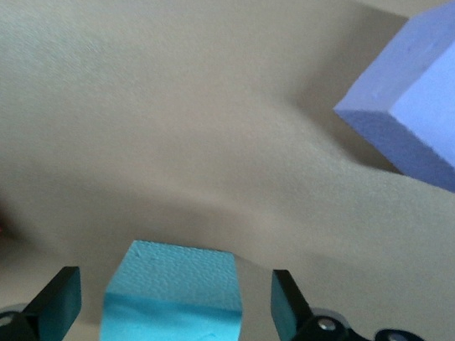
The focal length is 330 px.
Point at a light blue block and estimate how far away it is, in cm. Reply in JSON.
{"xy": [173, 305], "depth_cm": 13.6}
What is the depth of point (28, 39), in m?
0.176
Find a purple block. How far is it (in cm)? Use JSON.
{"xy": [404, 104], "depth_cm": 11.8}
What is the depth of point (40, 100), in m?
0.181
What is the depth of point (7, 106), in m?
0.183
